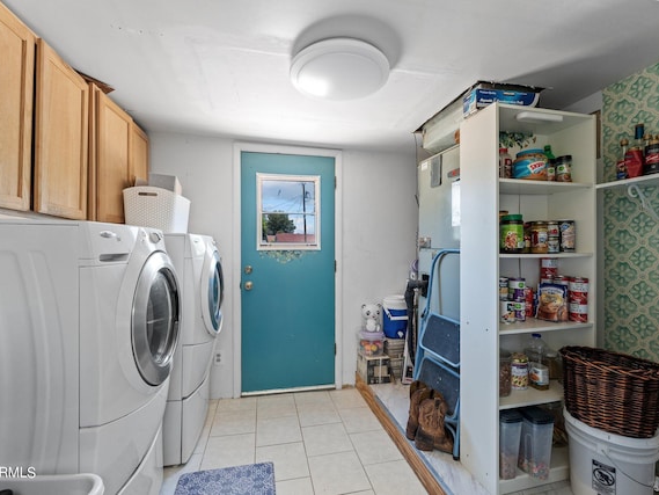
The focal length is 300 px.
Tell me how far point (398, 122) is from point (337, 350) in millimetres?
1968

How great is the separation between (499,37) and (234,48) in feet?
3.78

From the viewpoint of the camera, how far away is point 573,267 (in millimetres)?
1712

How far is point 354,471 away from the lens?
169cm

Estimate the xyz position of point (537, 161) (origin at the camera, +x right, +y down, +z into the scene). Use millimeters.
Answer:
(1058, -436, 1543)

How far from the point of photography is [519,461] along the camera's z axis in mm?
1569

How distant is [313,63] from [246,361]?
2255 mm

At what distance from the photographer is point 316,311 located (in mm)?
2682

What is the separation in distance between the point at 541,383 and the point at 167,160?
293cm

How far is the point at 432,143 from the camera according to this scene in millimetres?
2164

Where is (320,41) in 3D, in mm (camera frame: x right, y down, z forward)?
(-41, -876, 1268)

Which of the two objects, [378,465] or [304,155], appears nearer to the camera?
[378,465]

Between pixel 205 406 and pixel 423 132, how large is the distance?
255 cm

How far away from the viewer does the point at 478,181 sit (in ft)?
5.06

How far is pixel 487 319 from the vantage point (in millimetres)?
1477

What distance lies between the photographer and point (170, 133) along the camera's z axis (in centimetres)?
239

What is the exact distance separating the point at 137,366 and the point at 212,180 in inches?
68.6

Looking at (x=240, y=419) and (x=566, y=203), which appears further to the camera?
(x=240, y=419)

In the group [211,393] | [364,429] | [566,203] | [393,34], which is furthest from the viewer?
[211,393]

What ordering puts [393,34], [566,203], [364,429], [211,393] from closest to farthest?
1. [393,34]
2. [566,203]
3. [364,429]
4. [211,393]

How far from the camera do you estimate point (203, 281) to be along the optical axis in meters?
1.84

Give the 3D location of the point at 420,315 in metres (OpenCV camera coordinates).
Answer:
(0.68, 0.51, 2.26)

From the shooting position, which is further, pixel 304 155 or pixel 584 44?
pixel 304 155
